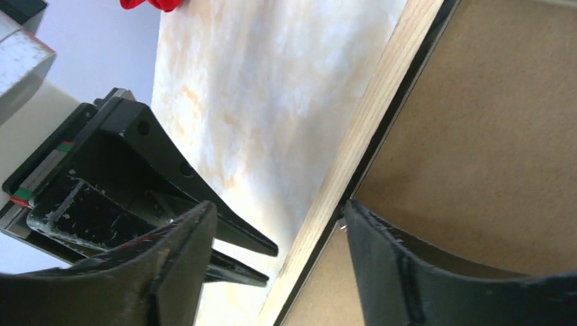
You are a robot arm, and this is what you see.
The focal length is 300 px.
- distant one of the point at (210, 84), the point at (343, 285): The point at (210, 84)
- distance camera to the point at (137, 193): 16.0 centimeters
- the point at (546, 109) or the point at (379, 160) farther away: The point at (379, 160)
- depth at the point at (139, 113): 13.7 centimeters
